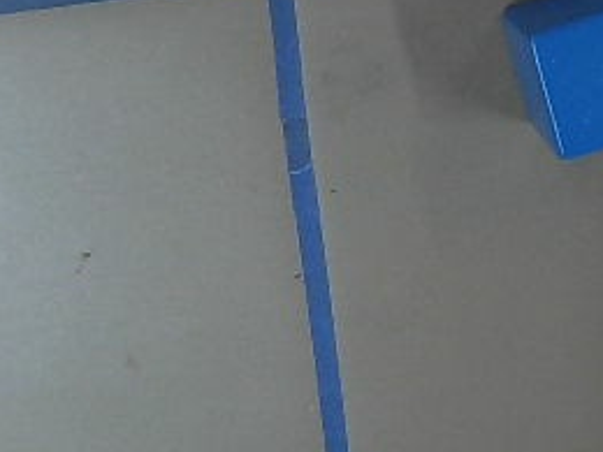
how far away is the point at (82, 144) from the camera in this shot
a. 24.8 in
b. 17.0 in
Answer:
b
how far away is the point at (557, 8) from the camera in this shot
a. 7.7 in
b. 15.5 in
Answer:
b
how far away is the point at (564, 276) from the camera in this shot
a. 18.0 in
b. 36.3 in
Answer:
a
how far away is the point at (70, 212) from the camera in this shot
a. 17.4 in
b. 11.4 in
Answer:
a
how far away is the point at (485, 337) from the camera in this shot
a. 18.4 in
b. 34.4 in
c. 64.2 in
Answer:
a
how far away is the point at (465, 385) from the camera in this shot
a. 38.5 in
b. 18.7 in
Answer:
b
